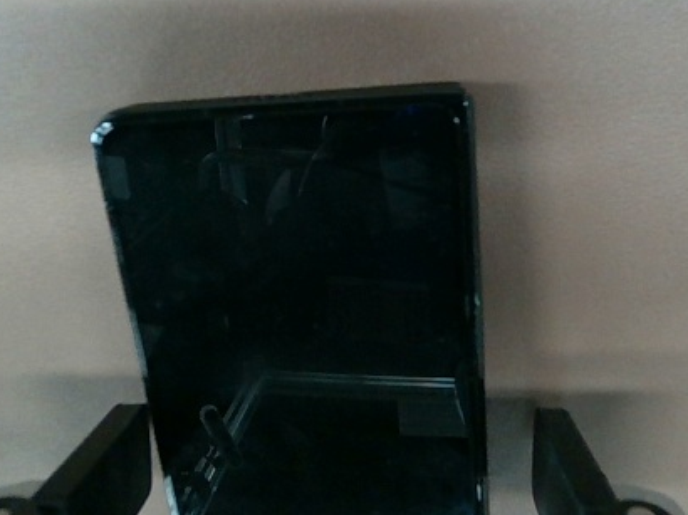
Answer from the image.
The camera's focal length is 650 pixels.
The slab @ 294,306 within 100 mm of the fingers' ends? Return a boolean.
true
